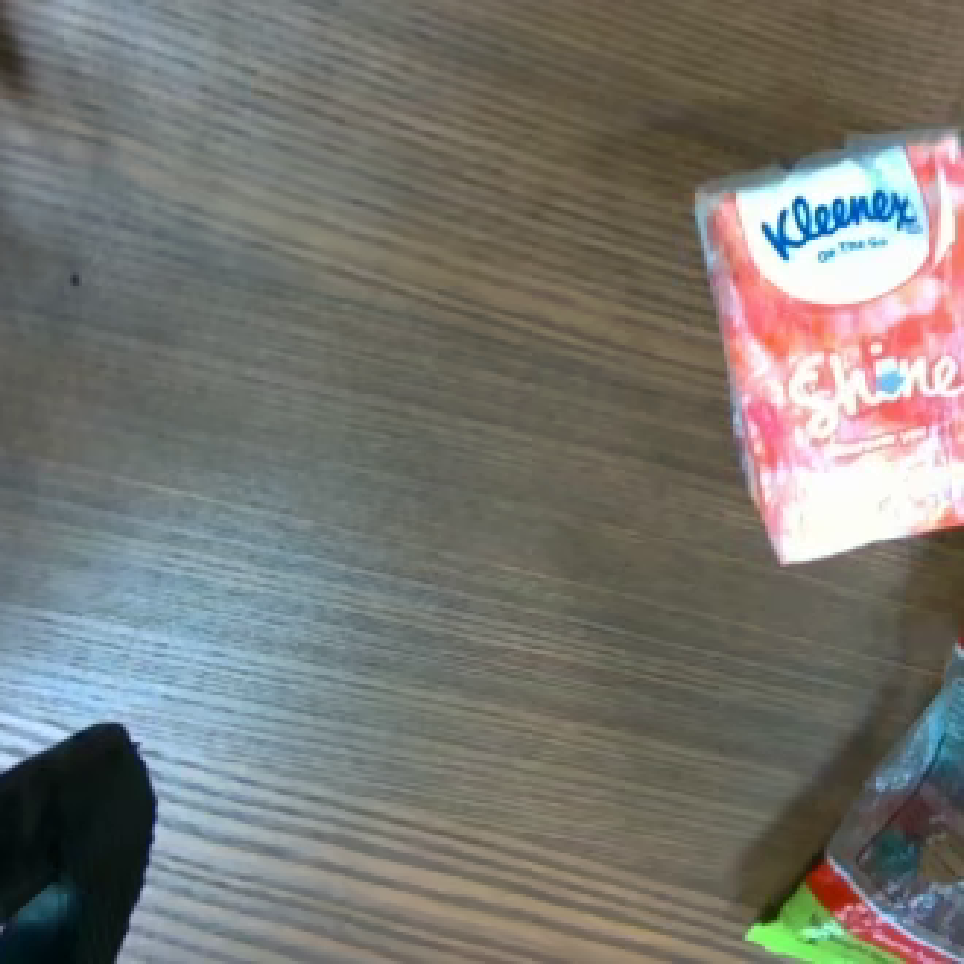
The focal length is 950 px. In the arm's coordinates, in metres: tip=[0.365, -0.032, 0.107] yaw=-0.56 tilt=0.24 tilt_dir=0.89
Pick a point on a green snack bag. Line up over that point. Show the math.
Green snack bag: at (953, 877)
Going straight down, the gripper lands at: (609, 472)
Offset right in the image ≈ 0.079 m
Offset up in the image ≈ -0.090 m
Image right, in the arm's axes = (cos(yaw), sin(yaw)) = (cos(-0.56), sin(-0.56)) = (0.847, -0.531)
Image up, in the arm's axes = (-sin(yaw), cos(yaw)) = (0.531, 0.847)
Move = offset right × image right + offset up × image up = 0.079 × (0.847, -0.531) + (-0.090) × (0.531, 0.847) = (0.019, -0.118) m
New position = tip + move = (0.365, -0.032) + (0.019, -0.118) = (0.384, -0.150) m
Length of the move = √(0.019² + (-0.118)²) = 0.120 m
Lined up before the move (within 0.02 m)? 0.120 ≥ 0.02, so no
